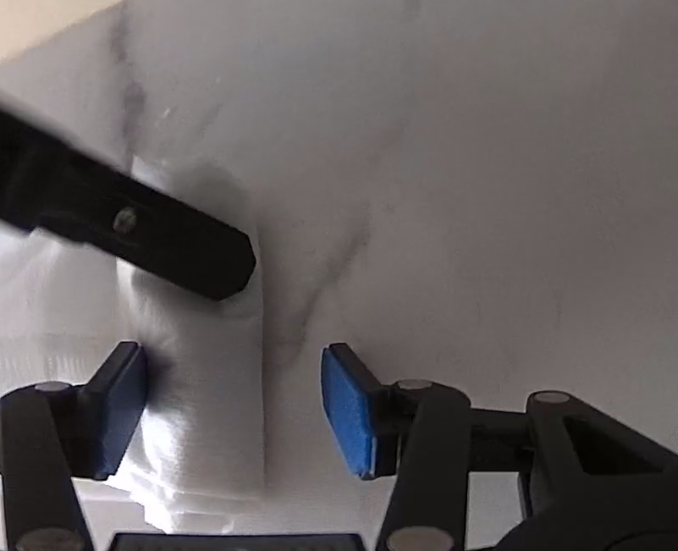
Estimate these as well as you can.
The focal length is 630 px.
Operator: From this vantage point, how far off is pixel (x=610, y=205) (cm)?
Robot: 14
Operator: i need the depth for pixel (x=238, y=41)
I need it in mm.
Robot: 162
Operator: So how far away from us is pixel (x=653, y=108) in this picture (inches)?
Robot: 6
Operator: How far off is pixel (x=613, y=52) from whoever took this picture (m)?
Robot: 0.15
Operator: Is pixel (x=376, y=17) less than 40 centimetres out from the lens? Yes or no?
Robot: yes
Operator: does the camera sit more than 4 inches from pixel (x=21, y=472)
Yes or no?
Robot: no
